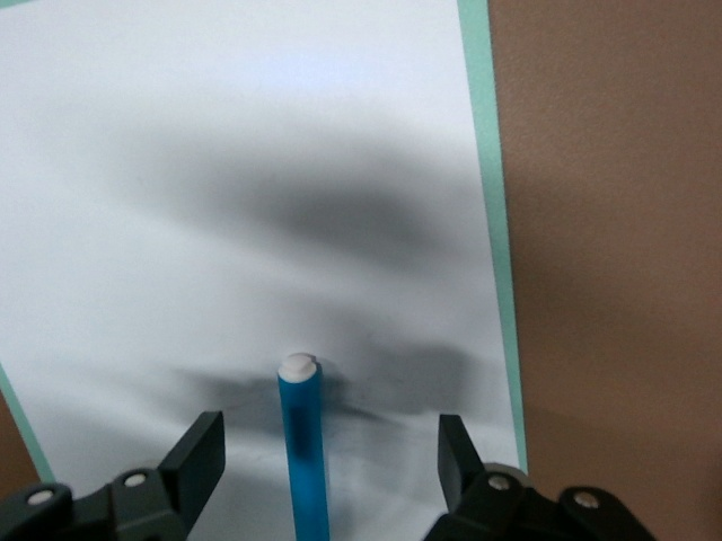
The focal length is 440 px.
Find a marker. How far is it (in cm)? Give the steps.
Position in the image: (302, 451)
Edge pixels: (287, 448), (323, 446)
Size in the image = √((323 - 287)² + (448 - 446)²) = 36 px
Real size ≈ 1.5 cm
Distance = focal length · real size / size in the image = 440 · 1.5 / 36 = 18.3 cm
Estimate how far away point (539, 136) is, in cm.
15.7
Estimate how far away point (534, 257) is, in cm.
16.8
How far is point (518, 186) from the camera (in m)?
0.161
